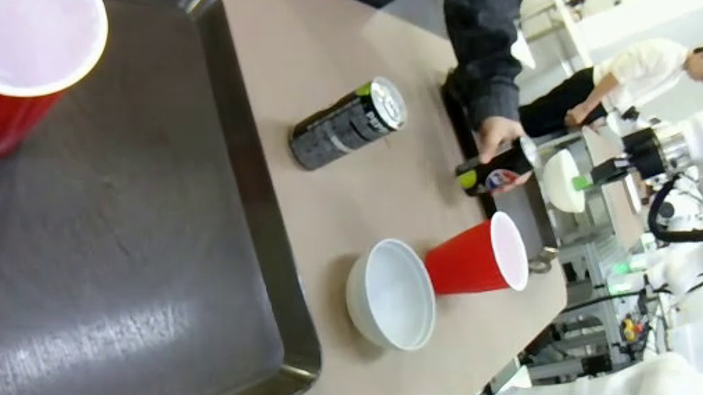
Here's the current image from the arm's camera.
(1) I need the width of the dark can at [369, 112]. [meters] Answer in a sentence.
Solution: A grasp on the dark can at [369, 112] requires a jaw opening of about 0.047 m.
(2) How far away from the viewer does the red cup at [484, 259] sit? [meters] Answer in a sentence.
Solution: Seen from the camera, the red cup at [484, 259] lies at a depth of 0.547 m.
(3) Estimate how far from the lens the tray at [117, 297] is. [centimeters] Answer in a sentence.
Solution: The depth of the tray at [117, 297] is 31.9 cm.
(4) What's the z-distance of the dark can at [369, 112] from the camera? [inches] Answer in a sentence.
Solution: Along the camera's viewing axis, the dark can at [369, 112] is 16.4 in out.
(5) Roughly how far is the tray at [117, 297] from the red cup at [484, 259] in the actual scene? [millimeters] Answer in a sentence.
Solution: The straight-line distance between the tray at [117, 297] and the red cup at [484, 259] is 382 mm.
